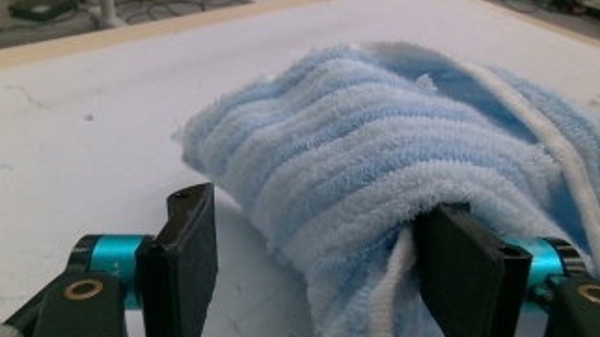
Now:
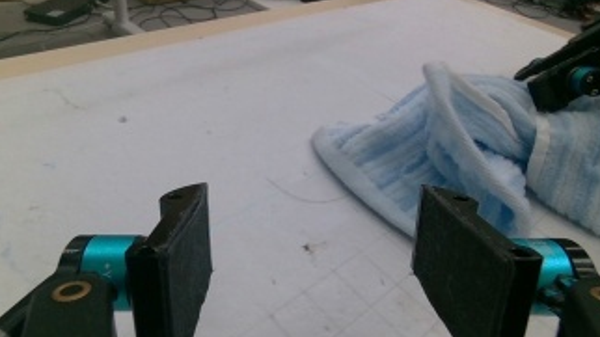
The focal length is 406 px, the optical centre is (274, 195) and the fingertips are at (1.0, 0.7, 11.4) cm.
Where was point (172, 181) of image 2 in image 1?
[137, 182]
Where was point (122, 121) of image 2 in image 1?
[87, 120]
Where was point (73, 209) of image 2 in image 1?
[28, 213]
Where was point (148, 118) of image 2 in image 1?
[115, 116]
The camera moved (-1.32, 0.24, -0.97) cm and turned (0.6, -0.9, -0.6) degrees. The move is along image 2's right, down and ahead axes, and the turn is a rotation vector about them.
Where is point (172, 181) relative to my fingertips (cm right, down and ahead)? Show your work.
Same point in image 1: (137, 182)
Lens distortion: small
With the camera's turn undone = (137, 182) rotated by (-0.6, 0.9, 0.6) degrees = (144, 185)
Disparity in x = 144 - 172 = -28 px
Pixels from centre = 144 - 274 = -130 px
Depth = (focal length * move right - pixels from centre * move ahead) / disparity = (406 * (-1.32) - (-130) * (-0.97)) / (-28) = (-535.92 - 126.1) / (-28) = -662.02 / (-28) = 23.6 cm
Right of the camera = (x - centre x) * depth / focal length = (172 - 274) * 23.6 / 406 = -5.9 cm
Down from the camera = (y - centre y) * depth / focal length = (181 - 195) * 23.6 / 406 = -0.8 cm
From the fingertips = (right, down, depth) - fingertips = (-5.9, -0.8, 23.6) - (1.0, 0.7, 11.4) = (-6.9, -1.5, 12.2) cm
Would closing now pinch that exact spot? no
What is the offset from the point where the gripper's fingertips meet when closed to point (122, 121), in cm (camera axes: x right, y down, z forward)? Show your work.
Same point in image 1: (87, 120)
Lens distortion: small
With the camera's turn undone = (87, 120) rotated by (-0.6, 0.9, 0.6) degrees = (96, 123)
Disparity in x = 96 - 122 = -26 px
Pixels from centre = 96 - 274 = -178 px
Depth = (focal length * move right - pixels from centre * move ahead) / disparity = (406 * (-1.32) - (-178) * (-0.97)) / (-26) = (-535.92 - 172.66) / (-26) = -708.58 / (-26) = 27.3 cm
Right of the camera = (x - centre x) * depth / focal length = (122 - 274) * 27.3 / 406 = -10.2 cm
Down from the camera = (y - centre y) * depth / focal length = (121 - 195) * 27.3 / 406 = -5.0 cm
From the fingertips = (right, down, depth) - fingertips = (-10.2, -5.0, 27.3) - (1.0, 0.7, 11.4) = (-11.2, -5.7, 15.9) cm
Would closing now pinch that exact spot? no
